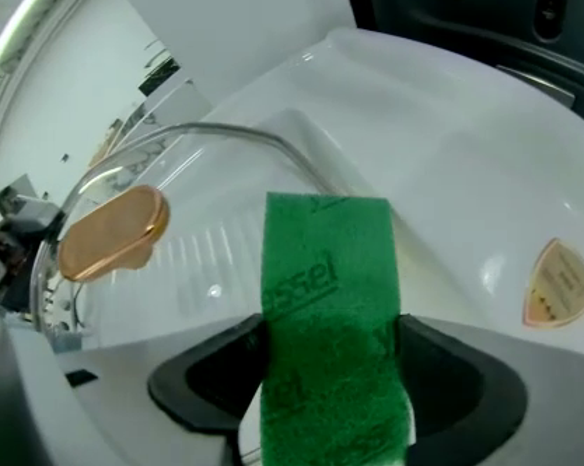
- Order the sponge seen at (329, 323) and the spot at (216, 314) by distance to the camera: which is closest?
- The sponge seen at (329, 323)
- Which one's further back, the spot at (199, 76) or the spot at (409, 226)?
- The spot at (199, 76)
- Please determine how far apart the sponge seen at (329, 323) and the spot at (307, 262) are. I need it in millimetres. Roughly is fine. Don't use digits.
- Thirty millimetres
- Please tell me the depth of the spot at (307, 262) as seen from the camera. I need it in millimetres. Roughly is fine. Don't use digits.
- Ninety-eight millimetres
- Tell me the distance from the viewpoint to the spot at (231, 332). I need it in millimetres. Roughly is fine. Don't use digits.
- Seventy-nine millimetres
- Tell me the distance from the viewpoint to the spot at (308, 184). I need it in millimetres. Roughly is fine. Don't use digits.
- Two hundred nine millimetres
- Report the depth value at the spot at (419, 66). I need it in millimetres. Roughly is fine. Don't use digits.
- One hundred fifteen millimetres
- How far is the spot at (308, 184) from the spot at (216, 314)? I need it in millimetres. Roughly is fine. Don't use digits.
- One hundred fifty-four millimetres
